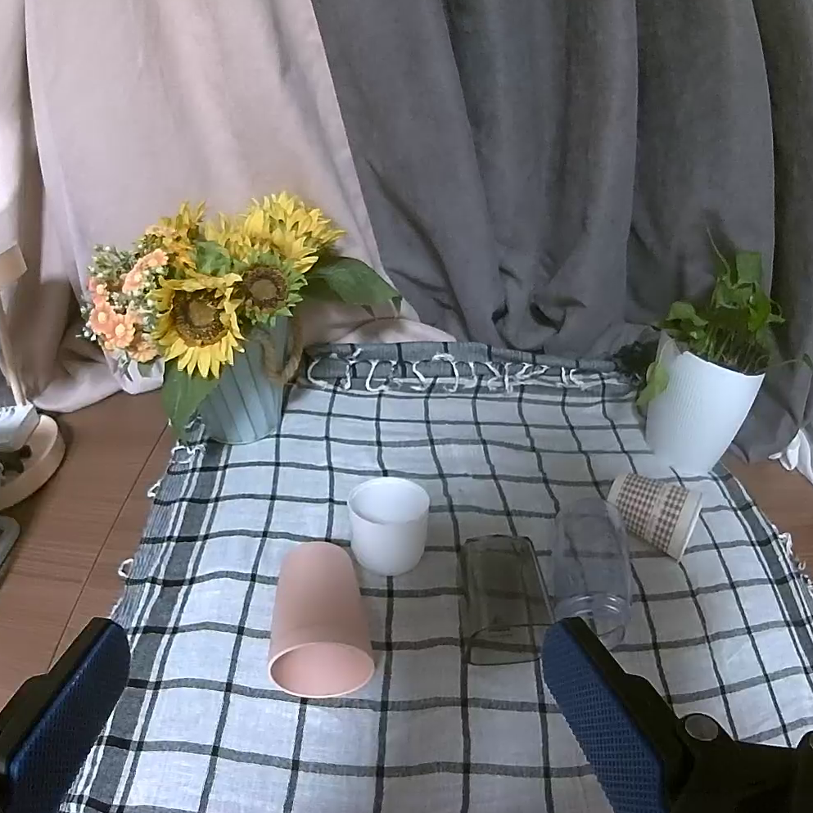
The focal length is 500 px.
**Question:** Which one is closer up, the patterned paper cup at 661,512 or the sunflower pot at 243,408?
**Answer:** The patterned paper cup.

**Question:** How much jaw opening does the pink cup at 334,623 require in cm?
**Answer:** About 6.6 cm.

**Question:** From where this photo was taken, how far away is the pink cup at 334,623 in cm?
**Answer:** About 32.8 cm.

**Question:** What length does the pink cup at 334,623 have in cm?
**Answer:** About 12.0 cm.

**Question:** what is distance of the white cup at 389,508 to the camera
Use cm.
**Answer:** About 43.1 cm.

